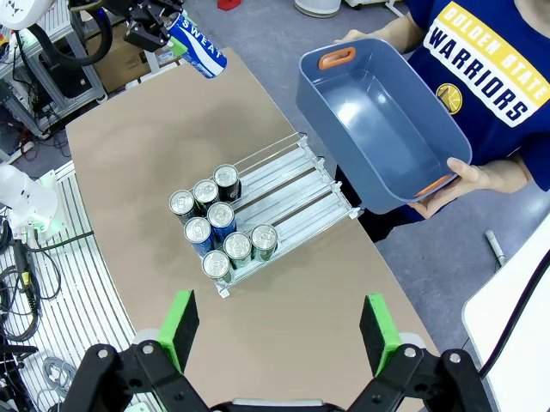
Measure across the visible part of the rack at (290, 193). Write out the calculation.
Actual size ≈ 26.1 cm
Opposite edges: (234, 164), (289, 251)
Size in the image = sqrt((289 - 234)^2 + (251 - 164)^2) = 103 px
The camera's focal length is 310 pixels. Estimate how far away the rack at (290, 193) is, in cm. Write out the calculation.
Distance from the camera = focal length * actual size / size in the image = 310 * 26.1 / 103 = 78.6 cm
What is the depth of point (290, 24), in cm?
213.5
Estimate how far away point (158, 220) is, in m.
0.72
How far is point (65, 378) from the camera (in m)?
0.68
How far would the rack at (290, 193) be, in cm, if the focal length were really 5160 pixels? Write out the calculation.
Distance from the camera = focal length * actual size / size in the image = 5160 * 26.1 / 103 = 1307.5 cm
